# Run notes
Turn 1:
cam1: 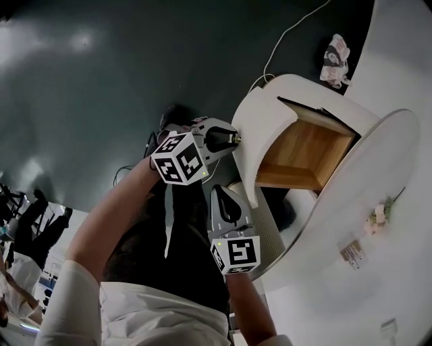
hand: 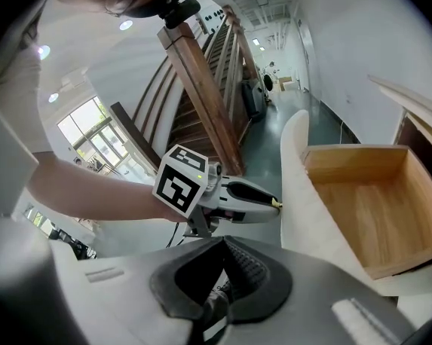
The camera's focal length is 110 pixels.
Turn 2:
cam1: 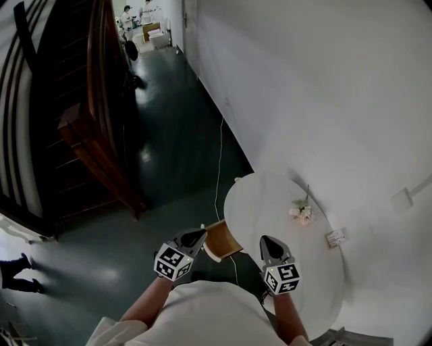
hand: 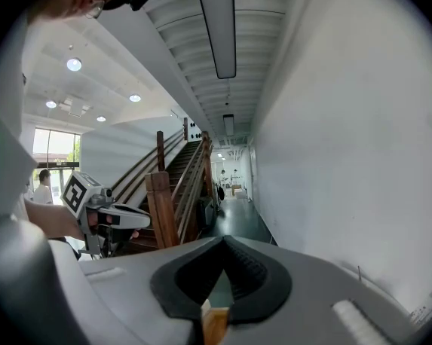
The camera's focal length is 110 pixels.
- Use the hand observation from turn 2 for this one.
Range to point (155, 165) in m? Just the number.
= 3.02
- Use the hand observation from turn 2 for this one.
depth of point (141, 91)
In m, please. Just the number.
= 4.57
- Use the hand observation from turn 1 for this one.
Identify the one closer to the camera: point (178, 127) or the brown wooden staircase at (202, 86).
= brown wooden staircase at (202, 86)
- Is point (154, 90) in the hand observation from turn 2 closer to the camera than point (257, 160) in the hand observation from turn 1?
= No.
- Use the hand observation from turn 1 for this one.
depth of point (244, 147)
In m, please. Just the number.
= 1.53
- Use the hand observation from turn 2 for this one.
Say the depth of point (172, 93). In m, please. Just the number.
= 1.48
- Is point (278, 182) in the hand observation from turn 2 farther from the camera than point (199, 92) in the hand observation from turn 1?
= Yes.
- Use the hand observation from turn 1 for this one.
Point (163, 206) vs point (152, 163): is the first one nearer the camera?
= Yes.
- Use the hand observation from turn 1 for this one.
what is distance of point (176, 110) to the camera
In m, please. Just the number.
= 2.15
